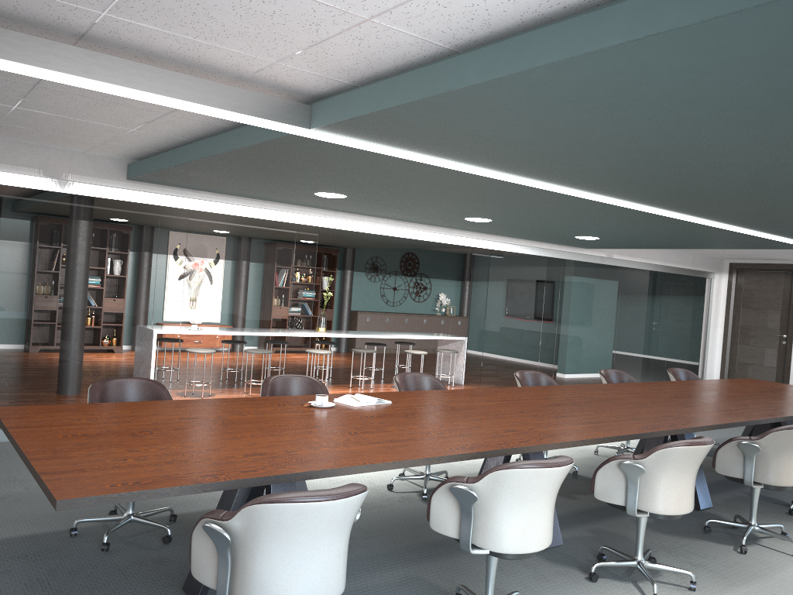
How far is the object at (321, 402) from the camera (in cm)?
359.7
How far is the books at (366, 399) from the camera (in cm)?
381.3
